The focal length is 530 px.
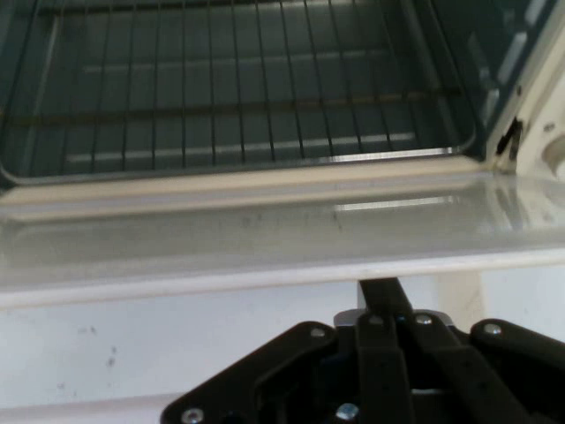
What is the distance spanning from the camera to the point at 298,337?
0.130 metres

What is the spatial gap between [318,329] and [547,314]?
11.24 inches

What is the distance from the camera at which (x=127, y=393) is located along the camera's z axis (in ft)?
1.139

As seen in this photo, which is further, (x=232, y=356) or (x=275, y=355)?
(x=232, y=356)

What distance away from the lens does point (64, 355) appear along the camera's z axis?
1.184ft

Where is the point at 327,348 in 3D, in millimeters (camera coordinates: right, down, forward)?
(11, 33, 127)

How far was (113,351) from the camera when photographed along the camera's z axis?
362 mm

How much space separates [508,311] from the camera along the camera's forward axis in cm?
36.3

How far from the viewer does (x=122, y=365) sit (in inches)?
14.02

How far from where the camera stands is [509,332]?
133mm

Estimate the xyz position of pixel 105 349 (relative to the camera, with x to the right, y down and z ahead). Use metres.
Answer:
(-0.120, 0.093, 0.363)

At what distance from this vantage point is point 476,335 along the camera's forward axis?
13.3 cm

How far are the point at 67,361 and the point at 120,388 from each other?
0.138 feet

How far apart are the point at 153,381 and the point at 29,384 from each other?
0.264 ft

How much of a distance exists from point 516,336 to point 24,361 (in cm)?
33.0

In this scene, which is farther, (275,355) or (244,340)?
(244,340)
